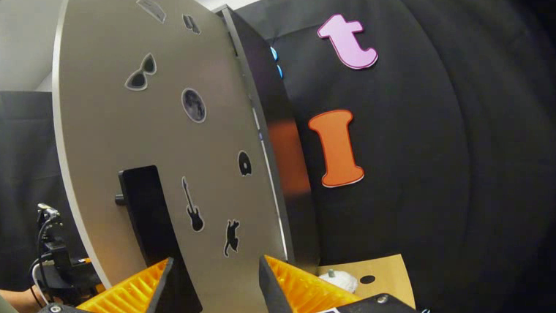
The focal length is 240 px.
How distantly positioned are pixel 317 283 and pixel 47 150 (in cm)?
142.5

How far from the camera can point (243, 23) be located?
51.5cm

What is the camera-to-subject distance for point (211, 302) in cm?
19.4

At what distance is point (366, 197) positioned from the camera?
830 millimetres

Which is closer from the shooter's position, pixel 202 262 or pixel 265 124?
pixel 202 262

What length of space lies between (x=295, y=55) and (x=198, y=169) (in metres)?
0.819

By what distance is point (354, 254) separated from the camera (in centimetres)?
83.6

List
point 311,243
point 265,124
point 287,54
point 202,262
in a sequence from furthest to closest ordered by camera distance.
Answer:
point 287,54 → point 311,243 → point 265,124 → point 202,262

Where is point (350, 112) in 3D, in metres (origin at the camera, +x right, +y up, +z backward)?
(0.277, 0.178, -0.841)

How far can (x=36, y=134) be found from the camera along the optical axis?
0.793m

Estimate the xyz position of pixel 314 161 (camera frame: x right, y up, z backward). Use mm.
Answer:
(139, -23, -885)

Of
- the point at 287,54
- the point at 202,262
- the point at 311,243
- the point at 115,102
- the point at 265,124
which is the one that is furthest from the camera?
the point at 287,54

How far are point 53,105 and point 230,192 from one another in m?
0.227

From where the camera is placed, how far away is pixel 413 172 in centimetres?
76.7

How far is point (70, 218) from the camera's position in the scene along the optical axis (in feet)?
2.650

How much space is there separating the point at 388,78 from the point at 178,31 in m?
0.788

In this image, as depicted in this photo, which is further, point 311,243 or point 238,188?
point 311,243

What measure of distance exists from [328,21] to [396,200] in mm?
833

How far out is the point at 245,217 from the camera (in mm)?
311

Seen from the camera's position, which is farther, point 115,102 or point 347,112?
point 347,112

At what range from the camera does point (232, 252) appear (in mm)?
258

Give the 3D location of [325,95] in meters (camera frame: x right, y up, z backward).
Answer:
(0.190, 0.258, -0.862)

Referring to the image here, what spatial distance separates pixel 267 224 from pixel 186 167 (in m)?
0.218
